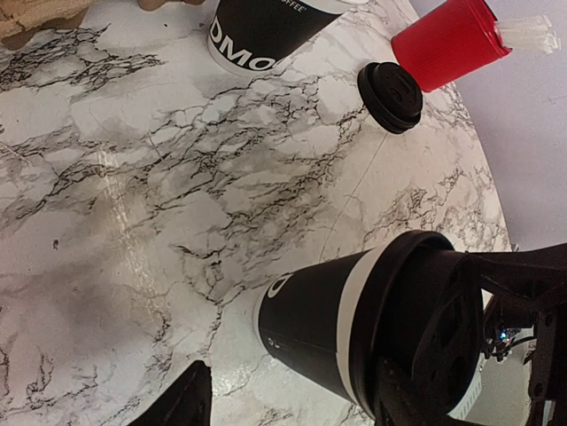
Advance the TCP 9 inches along its approach direction: would it remain short of the red cup @ <455, 40>?
Yes
From the end effector's own viewpoint, up or down to point at the black lid @ <391, 93>?
Up
The red cup @ <455, 40>, left of the hand or right of it?
Right
Which one, up or down in the camera frame, makes the tool point straight at the red cup @ <455, 40>?
Up
Relative to the gripper, how far over to the left or right is the black lid @ <391, 93> in inches?
4.2 inches to the right
